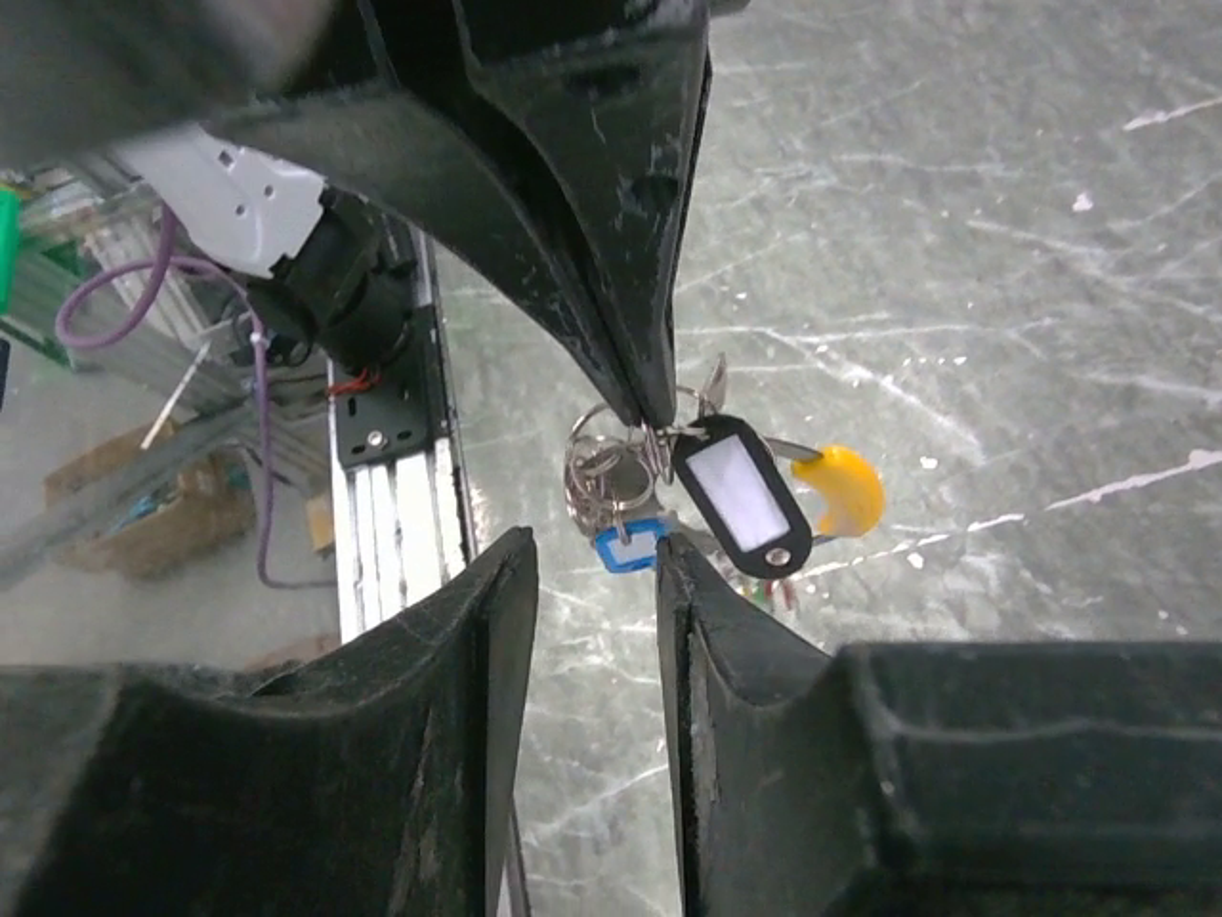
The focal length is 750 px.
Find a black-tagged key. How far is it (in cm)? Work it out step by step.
Position in the image: (736, 486)
Edge pixels: (697, 420), (790, 574)
Size in the image = sqrt((790 - 697)^2 + (574 - 420)^2) = 180 px
Real size ≈ 4.7 cm
Depth = focal length * real size / size in the image = 750 * 4.7 / 180 = 19.6 cm
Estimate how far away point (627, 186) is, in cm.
10.0
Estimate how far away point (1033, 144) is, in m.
0.499
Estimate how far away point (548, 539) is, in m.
0.476
